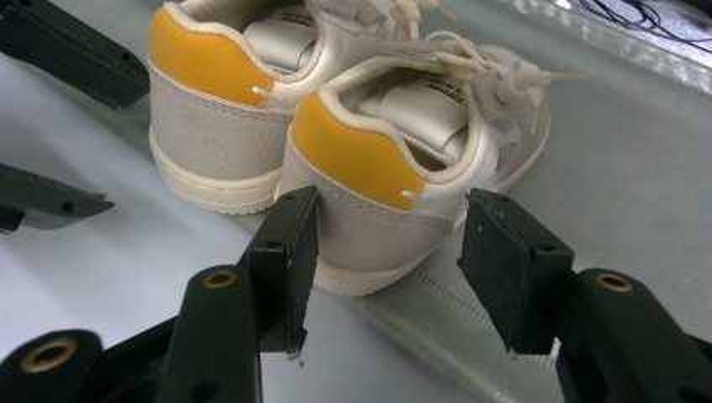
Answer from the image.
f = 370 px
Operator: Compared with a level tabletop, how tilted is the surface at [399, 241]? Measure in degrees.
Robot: 69
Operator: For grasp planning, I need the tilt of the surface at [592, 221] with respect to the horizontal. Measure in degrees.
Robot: 0
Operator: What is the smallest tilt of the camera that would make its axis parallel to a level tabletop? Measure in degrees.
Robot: 57
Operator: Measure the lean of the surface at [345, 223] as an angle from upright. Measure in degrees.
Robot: 23
